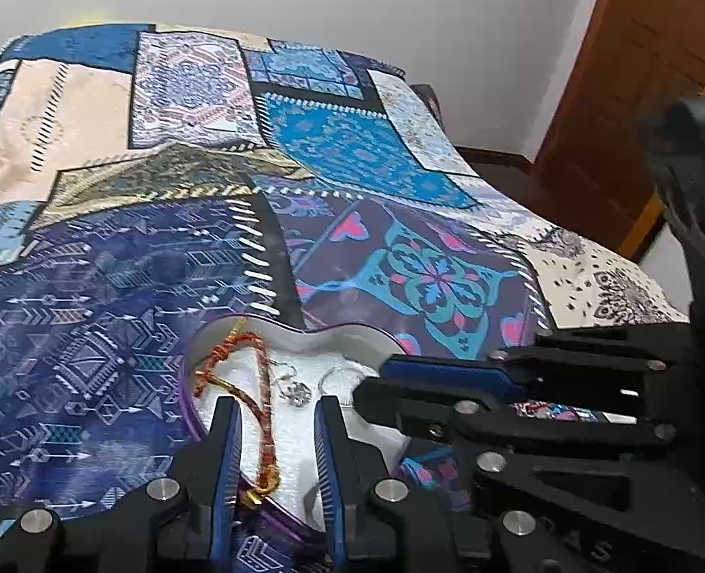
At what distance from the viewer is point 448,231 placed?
1.062 feet

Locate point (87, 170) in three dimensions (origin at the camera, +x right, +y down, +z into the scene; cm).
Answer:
(-25.2, -11.7, 33.9)

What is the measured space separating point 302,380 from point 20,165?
0.374m

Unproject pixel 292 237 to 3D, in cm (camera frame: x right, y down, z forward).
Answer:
(-3.4, -2.9, 24.2)

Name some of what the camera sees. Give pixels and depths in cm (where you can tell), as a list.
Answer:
- red-orange cord bracelet (259,411)
- patchwork bedspread (156,287): 19.7 cm
- small silver earring (296,394): 16.8 cm
- heart-shaped purple tin (191,411): 13.7 cm
- wooden door (656,35)

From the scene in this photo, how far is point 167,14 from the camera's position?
1.011 meters

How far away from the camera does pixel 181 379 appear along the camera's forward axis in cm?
14.2

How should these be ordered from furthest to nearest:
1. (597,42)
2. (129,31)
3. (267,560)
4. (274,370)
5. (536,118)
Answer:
(536,118) → (597,42) → (129,31) → (274,370) → (267,560)

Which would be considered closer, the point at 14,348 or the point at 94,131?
the point at 14,348

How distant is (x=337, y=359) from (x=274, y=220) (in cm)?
10.0

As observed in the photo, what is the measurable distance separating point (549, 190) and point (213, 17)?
178.9 centimetres

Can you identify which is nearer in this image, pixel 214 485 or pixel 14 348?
pixel 214 485

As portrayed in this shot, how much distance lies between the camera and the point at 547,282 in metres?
0.316

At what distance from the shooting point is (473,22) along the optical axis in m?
1.469

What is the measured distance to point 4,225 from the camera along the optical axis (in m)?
0.218

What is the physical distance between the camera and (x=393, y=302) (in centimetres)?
23.7

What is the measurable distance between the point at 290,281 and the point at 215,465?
149mm

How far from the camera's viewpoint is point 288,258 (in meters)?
0.233
